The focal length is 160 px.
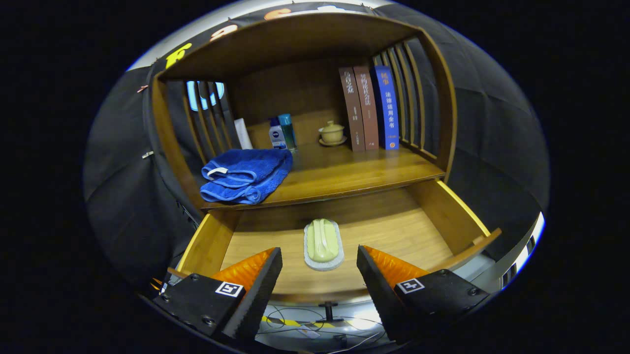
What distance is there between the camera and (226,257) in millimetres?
294

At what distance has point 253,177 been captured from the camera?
28.0cm

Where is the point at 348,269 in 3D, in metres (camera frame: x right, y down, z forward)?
(0.053, 0.177, 0.249)

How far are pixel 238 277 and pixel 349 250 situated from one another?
0.247m

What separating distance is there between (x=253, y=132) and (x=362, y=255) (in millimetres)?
569

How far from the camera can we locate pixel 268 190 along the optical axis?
0.938 ft

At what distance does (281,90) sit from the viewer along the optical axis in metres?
0.445

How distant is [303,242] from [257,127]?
0.463m

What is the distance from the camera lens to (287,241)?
327 mm

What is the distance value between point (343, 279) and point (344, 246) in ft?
0.262

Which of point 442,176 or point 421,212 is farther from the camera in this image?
point 421,212

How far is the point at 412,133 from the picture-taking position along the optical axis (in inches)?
13.58

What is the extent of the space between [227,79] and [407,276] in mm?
691

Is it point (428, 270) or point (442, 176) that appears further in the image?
point (442, 176)

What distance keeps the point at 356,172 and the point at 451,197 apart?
0.200 m

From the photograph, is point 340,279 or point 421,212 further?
point 421,212

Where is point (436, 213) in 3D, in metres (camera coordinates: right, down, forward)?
(0.250, 0.073, 0.269)

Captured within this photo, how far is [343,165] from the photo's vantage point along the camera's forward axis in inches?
13.95

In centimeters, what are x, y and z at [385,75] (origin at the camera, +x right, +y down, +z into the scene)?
(15.8, -29.6, 27.6)

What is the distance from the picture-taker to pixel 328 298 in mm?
202

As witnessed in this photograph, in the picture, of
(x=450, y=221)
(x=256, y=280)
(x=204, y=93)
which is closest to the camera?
(x=256, y=280)

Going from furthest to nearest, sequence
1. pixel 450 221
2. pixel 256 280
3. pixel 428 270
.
1. pixel 450 221
2. pixel 428 270
3. pixel 256 280

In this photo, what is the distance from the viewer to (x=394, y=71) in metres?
0.292
